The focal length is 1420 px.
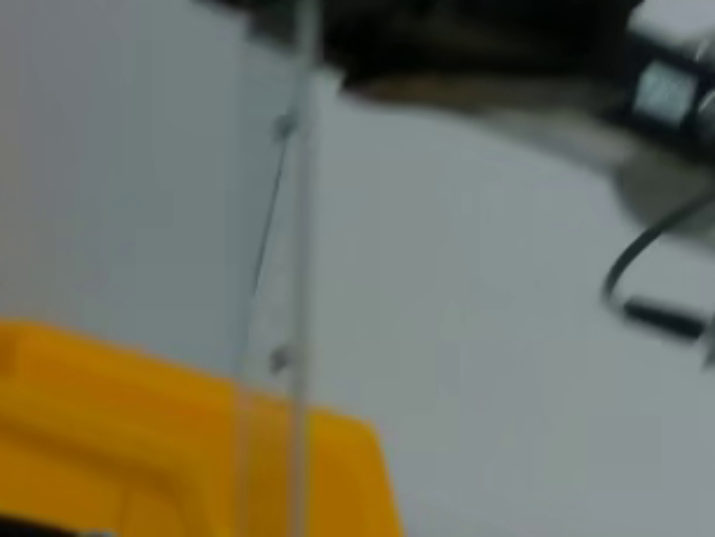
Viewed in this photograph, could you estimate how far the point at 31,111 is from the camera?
65.9cm

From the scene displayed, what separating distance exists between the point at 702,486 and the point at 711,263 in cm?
12.7

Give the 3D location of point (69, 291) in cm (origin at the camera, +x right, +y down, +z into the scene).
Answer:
(-14.7, 1.2, 72.0)

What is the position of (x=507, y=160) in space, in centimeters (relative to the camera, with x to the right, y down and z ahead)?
(9.0, -6.5, 87.0)

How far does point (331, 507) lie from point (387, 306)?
1.089ft

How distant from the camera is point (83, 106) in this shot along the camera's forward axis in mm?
695

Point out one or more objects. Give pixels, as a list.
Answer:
- ruler (287,327)

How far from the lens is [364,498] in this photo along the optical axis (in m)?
0.565

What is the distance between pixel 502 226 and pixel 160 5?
10.08 inches

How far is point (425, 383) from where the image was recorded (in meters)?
0.885

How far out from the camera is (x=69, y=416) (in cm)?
47.0

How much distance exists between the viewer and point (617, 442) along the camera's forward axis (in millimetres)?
845

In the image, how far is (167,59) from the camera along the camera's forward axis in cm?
76.0

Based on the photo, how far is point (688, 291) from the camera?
836 millimetres

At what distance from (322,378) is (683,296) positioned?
0.744 ft

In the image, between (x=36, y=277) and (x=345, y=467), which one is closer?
(x=345, y=467)

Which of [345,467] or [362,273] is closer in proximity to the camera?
[345,467]

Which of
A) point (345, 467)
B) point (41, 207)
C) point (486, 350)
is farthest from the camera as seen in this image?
point (486, 350)
